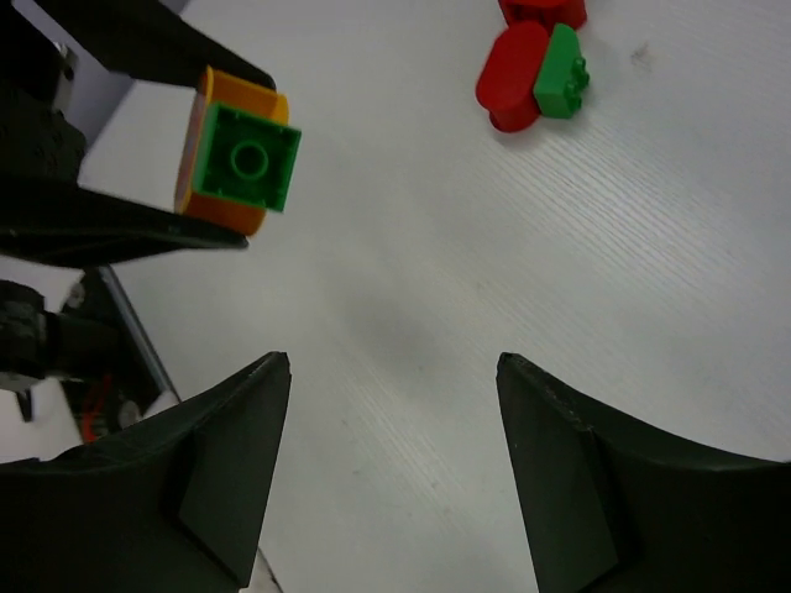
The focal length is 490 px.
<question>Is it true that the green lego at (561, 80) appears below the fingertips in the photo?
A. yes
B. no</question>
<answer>B. no</answer>
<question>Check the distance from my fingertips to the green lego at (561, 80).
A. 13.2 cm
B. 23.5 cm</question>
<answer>B. 23.5 cm</answer>
